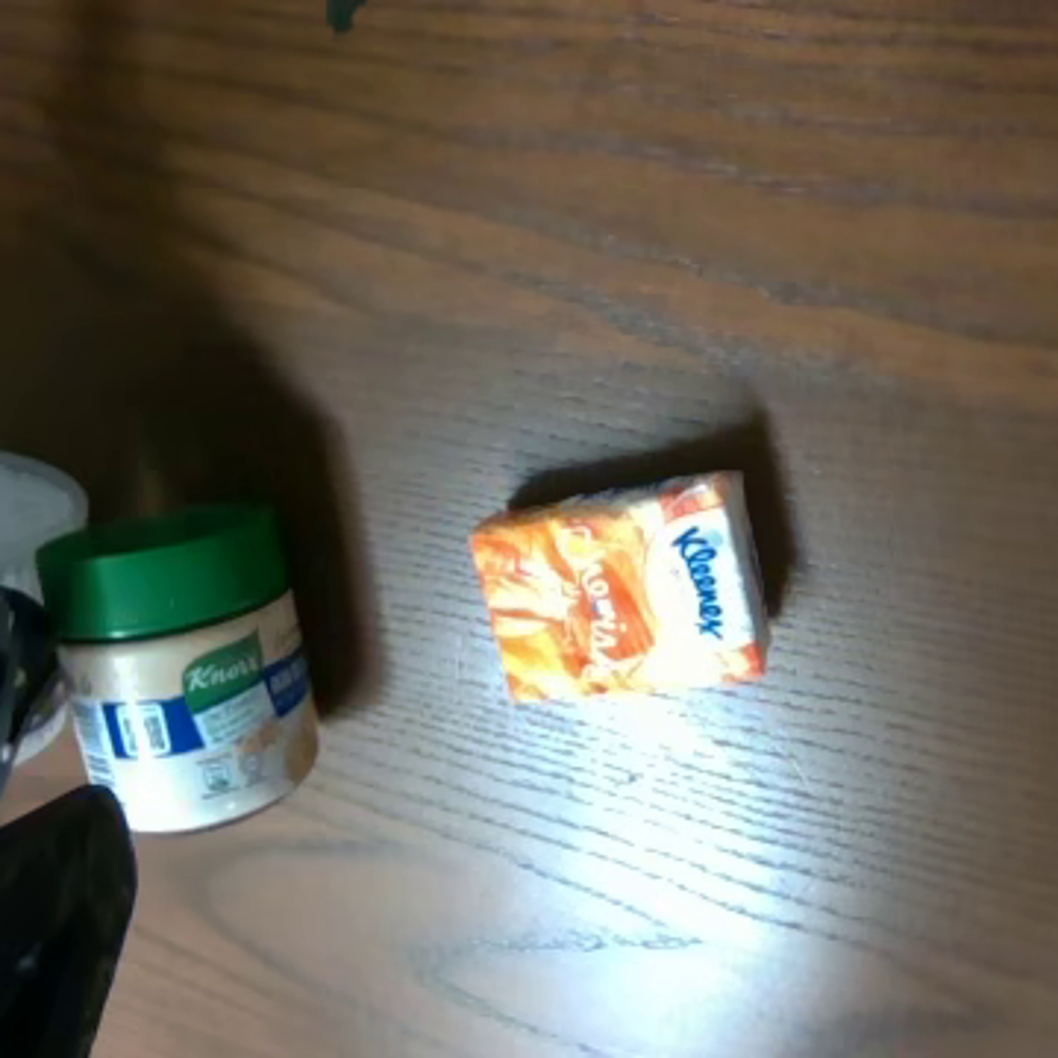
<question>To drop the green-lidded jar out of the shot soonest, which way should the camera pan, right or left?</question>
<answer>Right.</answer>
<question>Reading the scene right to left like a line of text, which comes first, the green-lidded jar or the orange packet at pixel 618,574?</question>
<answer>The orange packet.</answer>
